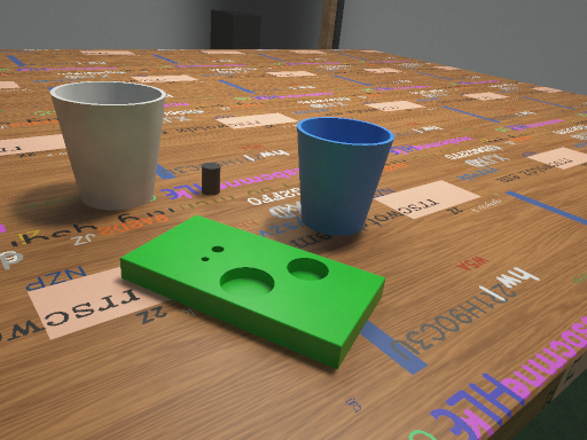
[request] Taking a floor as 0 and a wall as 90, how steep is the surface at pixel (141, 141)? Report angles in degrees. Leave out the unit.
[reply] 82
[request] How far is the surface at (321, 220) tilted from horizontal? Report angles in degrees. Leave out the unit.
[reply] 82
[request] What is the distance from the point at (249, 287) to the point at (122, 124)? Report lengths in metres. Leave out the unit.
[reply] 0.16
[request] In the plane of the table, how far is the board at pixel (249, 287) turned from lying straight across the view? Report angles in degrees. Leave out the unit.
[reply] 27
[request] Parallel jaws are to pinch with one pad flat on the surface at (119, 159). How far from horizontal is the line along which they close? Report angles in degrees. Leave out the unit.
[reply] 8
